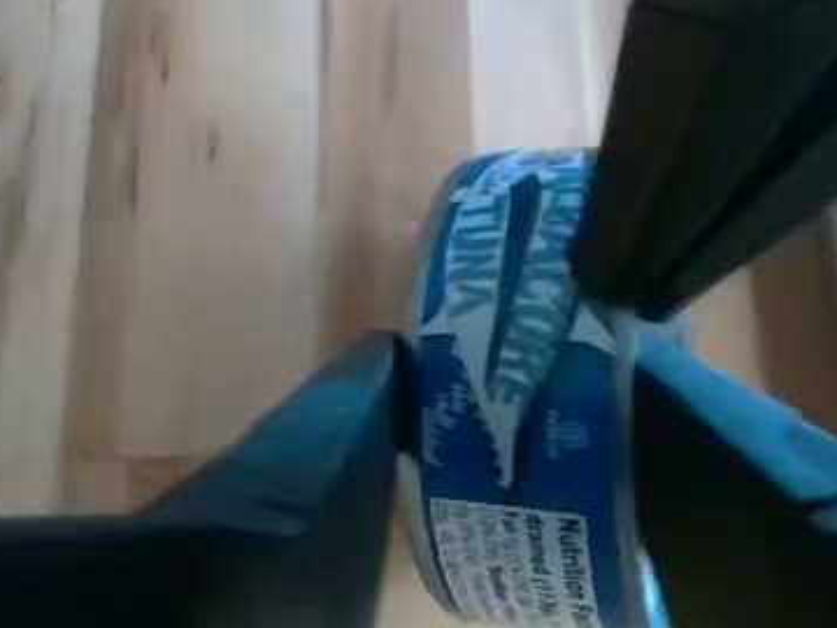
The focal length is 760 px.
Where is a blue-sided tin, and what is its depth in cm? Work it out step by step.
Location: (514, 471)
Edge pixels: (422, 417), (628, 394)
Span in the image = √((628 - 422)² + (417 - 394)²) = 207 px
Actual span ≈ 2.6 cm
Depth = focal length · actual span / span in the image = 760 · 2.6 / 207 = 9.5 cm
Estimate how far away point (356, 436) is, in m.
0.072
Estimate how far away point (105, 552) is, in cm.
3.5
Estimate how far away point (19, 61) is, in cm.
12.3
